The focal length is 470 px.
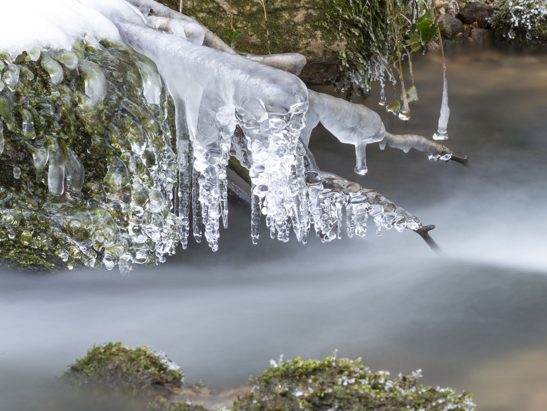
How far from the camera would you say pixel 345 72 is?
412 centimetres

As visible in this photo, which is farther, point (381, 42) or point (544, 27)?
point (544, 27)

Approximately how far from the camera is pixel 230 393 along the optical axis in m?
1.90

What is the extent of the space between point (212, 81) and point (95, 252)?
128cm

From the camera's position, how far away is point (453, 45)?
798 cm

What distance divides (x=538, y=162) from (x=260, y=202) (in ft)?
10.4

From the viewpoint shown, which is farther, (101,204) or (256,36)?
(256,36)

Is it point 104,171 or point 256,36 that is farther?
point 256,36

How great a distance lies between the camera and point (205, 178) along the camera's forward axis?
240 centimetres

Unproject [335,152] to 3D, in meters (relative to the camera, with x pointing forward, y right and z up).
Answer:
(4.80, 0.63, 0.55)

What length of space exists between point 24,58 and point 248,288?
1786 millimetres

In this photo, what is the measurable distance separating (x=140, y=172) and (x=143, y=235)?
394 millimetres

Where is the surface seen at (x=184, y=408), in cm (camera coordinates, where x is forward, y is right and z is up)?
(173, -33, -75)

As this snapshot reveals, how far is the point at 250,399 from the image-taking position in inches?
68.0

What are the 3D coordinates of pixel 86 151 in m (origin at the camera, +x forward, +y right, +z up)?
(2.39, -0.96, 0.27)

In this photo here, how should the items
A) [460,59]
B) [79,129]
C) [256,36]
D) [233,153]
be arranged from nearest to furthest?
[79,129] → [233,153] → [256,36] → [460,59]

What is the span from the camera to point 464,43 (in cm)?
811

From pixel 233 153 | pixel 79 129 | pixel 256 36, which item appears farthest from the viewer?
pixel 256 36

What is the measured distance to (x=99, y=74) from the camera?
2.31 meters

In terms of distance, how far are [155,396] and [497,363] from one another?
1493mm

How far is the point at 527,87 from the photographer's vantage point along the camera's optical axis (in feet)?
19.2

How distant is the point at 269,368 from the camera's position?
1893mm

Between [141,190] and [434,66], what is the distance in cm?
581
